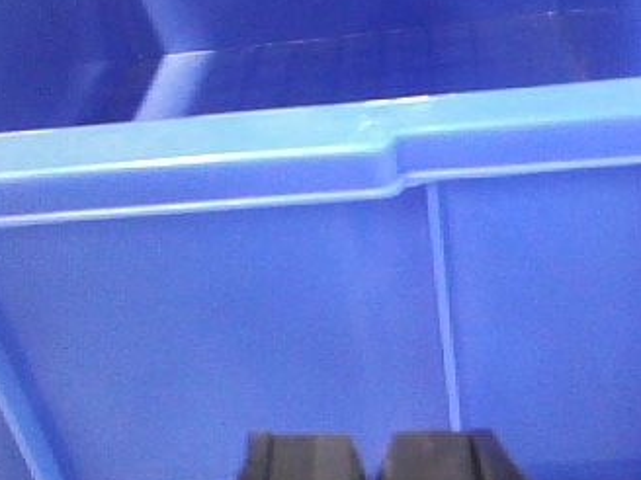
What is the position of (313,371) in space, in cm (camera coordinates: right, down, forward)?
(-0.2, 3.9, 28.7)

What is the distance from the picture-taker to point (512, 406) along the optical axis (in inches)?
11.55

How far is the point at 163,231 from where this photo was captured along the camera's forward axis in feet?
0.839

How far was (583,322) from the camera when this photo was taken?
0.894 feet

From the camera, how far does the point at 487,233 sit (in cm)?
25.3

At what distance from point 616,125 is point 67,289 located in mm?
153

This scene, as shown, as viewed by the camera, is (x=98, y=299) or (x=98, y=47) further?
(x=98, y=47)

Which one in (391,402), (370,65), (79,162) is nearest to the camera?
(79,162)

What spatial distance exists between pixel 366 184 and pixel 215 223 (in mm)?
44

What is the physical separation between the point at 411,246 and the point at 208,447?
0.103m

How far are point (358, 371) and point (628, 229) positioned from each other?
3.48 inches

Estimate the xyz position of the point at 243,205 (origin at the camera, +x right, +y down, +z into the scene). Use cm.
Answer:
(-1.9, -0.8, 23.9)

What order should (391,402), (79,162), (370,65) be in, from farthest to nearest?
(370,65) → (391,402) → (79,162)

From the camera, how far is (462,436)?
10.8 cm

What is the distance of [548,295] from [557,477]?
7.7 centimetres

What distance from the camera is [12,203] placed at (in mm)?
245

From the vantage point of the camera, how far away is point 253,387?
292mm

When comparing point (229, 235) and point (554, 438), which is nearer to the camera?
point (229, 235)

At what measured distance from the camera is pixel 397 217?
0.249 metres

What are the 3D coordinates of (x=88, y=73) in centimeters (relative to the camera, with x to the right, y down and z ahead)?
(-15.2, -11.0, 64.4)

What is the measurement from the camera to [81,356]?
0.943ft

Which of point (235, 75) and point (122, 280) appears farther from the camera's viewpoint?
point (235, 75)

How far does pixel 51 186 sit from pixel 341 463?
0.160 m
